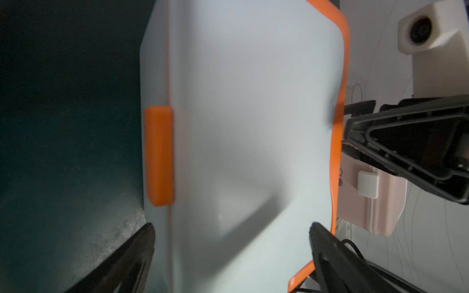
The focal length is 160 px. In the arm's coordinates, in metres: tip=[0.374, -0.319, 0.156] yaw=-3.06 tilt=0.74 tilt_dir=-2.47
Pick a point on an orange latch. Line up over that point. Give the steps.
Orange latch: pixel (158, 154)
Going straight down, the gripper lands at: (165, 177)
Error right in the image: about -0.035 m
Error up in the image: about 0.046 m
Image right, in the arm's axes = (cos(yaw), sin(yaw)) = (cos(-3.06), sin(-3.06)) = (-0.997, -0.082)
Image up, in the arm's axes = (-sin(yaw), cos(yaw)) = (0.082, -0.997)
Move = error right * image right + error up * image up = -0.035 * (-0.997, -0.082) + 0.046 * (0.082, -0.997) = (0.039, -0.043) m
Goal = tip + move = (0.374, -0.319) + (0.039, -0.043) = (0.413, -0.362) m
Length of the move = sqrt(0.039^2 + (-0.043)^2) = 0.058 m
Lined up before moving (within 0.02 m)? 0.058 >= 0.02, so no
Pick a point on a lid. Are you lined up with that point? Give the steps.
Lid: pixel (254, 126)
Going straight down, the gripper lands at: (165, 177)
Error right in the image: about 0.009 m
Error up in the image: about 0.058 m
Image right, in the arm's axes = (cos(yaw), sin(yaw)) = (cos(-3.06), sin(-3.06)) = (-0.997, -0.082)
Image up, in the arm's axes = (-sin(yaw), cos(yaw)) = (0.082, -0.997)
Move = error right * image right + error up * image up = 0.009 * (-0.997, -0.082) + 0.058 * (0.082, -0.997) = (-0.004, -0.059) m
Goal = tip + move = (0.374, -0.319) + (-0.004, -0.059) = (0.370, -0.378) m
Length of the move = sqrt((-0.004)^2 + (-0.059)^2) = 0.059 m
Lined up (within 0.02 m)? 0.059 >= 0.02, so no
